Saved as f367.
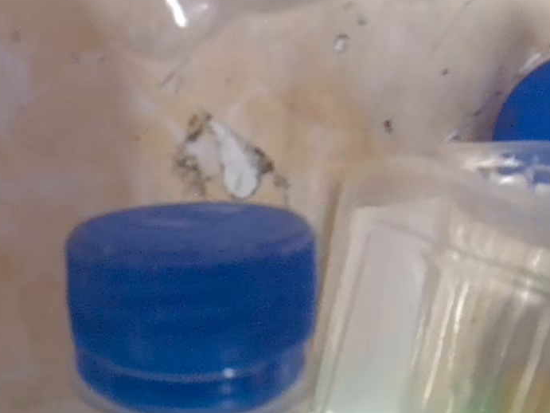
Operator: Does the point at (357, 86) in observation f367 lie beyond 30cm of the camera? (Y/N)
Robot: N
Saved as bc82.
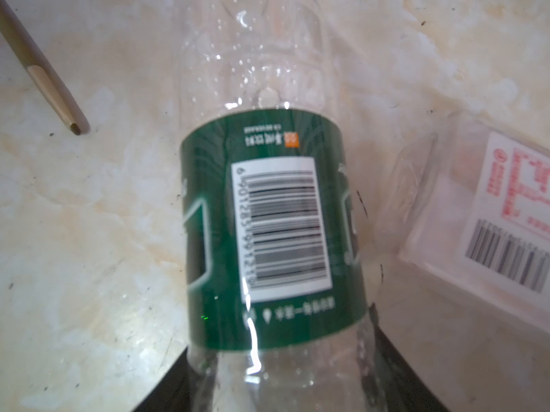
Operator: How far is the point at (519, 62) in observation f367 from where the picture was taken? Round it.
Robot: 16cm
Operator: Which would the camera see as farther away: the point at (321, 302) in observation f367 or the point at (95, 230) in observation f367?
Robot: the point at (321, 302) in observation f367
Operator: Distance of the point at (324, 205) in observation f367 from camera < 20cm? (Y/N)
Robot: Y
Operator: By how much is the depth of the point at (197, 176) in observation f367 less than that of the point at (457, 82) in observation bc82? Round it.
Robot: 3cm
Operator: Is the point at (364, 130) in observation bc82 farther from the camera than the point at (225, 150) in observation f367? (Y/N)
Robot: Y
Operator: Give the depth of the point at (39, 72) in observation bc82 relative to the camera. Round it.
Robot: 13cm
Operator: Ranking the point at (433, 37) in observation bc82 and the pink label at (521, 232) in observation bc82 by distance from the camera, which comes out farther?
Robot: the point at (433, 37) in observation bc82
